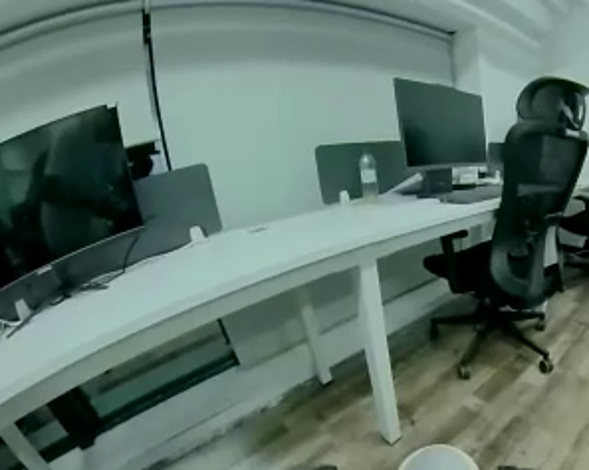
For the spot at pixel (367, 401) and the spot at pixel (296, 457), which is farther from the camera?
spot at pixel (367, 401)
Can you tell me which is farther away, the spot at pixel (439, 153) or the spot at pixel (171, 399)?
spot at pixel (171, 399)
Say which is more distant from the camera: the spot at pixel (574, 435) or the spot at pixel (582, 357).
spot at pixel (582, 357)
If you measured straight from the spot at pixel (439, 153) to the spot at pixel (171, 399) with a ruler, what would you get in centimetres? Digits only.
163.5
